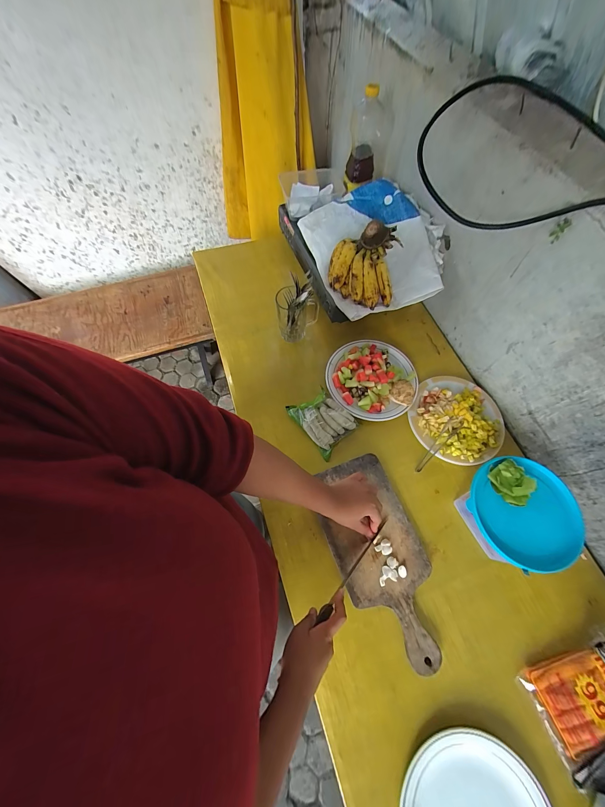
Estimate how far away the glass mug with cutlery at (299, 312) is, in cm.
69.6
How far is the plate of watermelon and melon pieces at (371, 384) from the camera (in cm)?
67.9
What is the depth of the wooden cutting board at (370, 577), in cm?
54.1
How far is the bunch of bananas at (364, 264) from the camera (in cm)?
66.6
